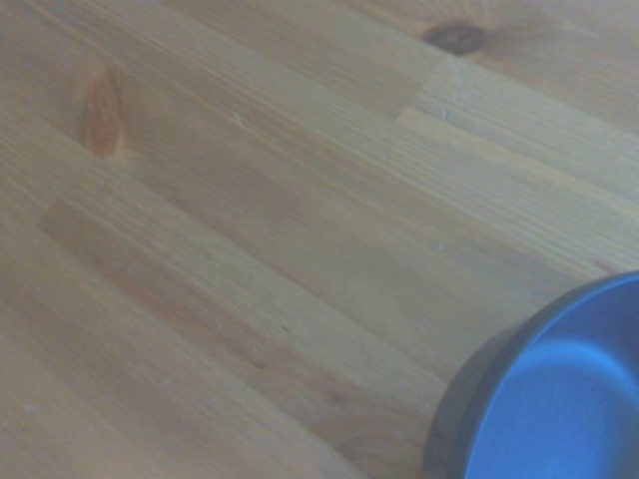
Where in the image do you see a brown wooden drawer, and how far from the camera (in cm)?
can't see any brown wooden drawer

Using depth, how far is the spot at pixel (216, 180) from the spot at pixel (602, 116)? Roughly is fine.
roughly 18 centimeters

does the spot at pixel (224, 372) sit closer to the lens than the bowl seen at (559, 399) does
no

